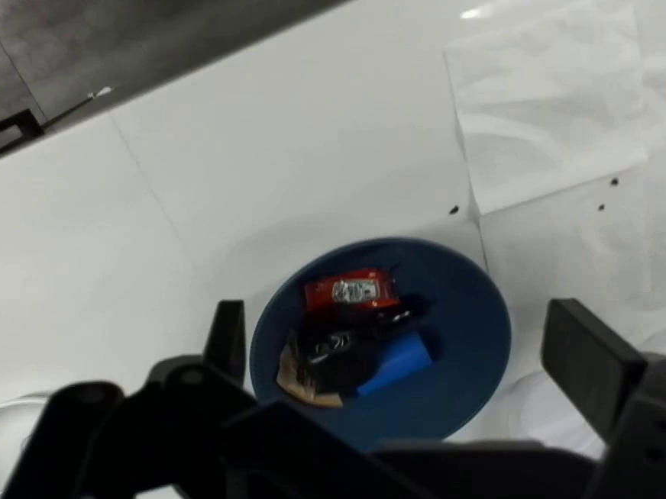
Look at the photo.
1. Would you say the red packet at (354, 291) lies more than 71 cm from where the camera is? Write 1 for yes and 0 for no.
0
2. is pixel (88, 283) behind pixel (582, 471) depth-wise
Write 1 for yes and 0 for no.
1
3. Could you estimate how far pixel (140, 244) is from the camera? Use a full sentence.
Relative to the camera, pixel (140, 244) sits at a depth of 38.4 cm.
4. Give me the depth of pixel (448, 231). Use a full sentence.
From the viewpoint of this photo, pixel (448, 231) is 41.7 cm away.
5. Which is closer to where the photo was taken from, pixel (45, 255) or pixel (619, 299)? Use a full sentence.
Of pixel (619, 299) and pixel (45, 255), the one nearer the lens is pixel (45, 255).
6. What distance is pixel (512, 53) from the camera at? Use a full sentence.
Pixel (512, 53) sits 36.7 cm from the camera.
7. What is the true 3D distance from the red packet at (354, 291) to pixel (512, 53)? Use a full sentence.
The distance of the red packet at (354, 291) from pixel (512, 53) is about 18.8 cm.
